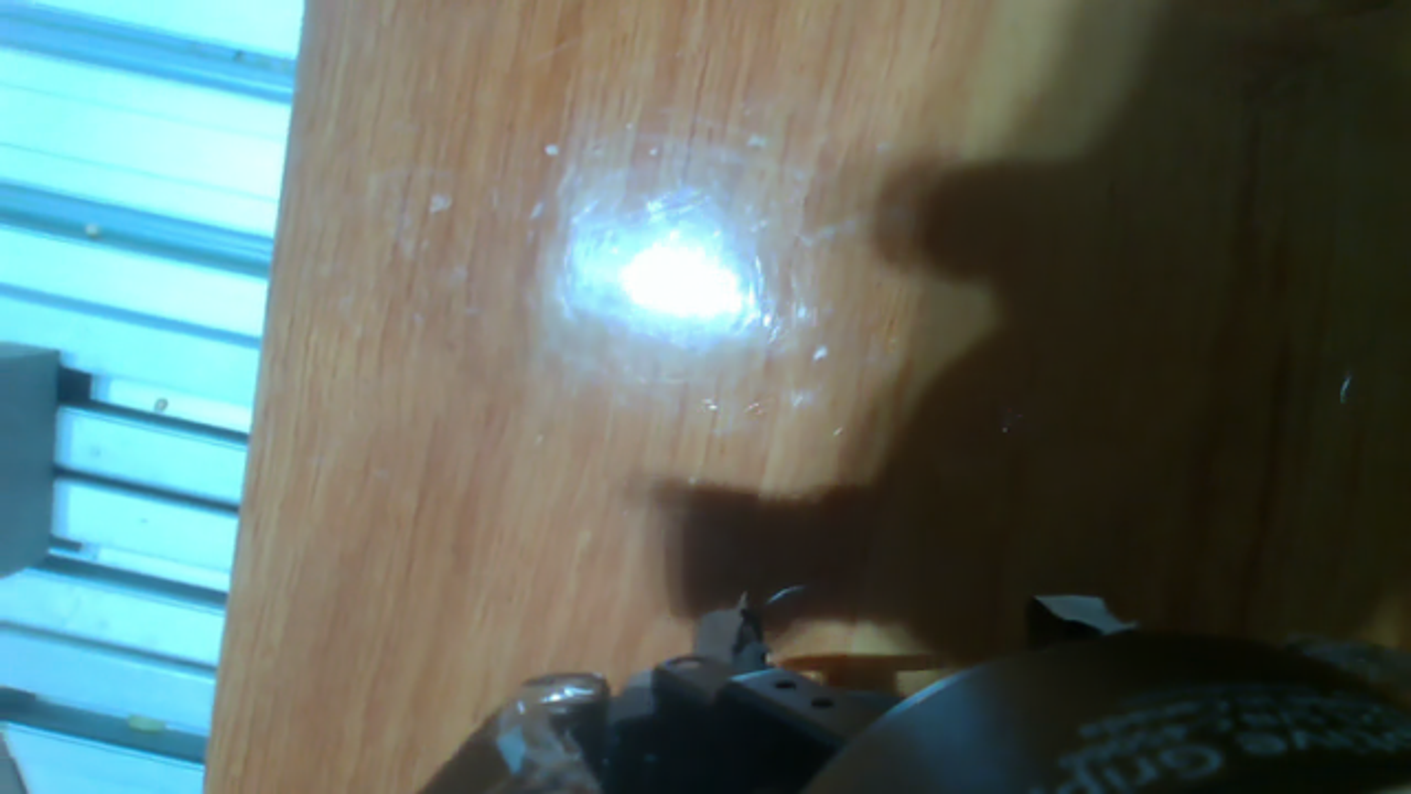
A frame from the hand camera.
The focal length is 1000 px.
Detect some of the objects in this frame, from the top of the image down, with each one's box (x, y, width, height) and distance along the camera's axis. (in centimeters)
white slatted panel: [0, 51, 284, 183], 25.6 cm
white slatted panel: [0, 227, 267, 110], 26.1 cm
white slatted panel: [0, 285, 258, 121], 26.4 cm
gray box: [0, 342, 60, 234], 25.8 cm
white slatted panel: [93, 375, 161, 59], 26.6 cm
white slatted panel: [55, 408, 192, 97], 26.8 cm
white slatted panel: [53, 476, 185, 100], 27.1 cm
white slatted panel: [0, 569, 225, 99], 27.4 cm
white slatted panel: [0, 626, 214, 106], 27.7 cm

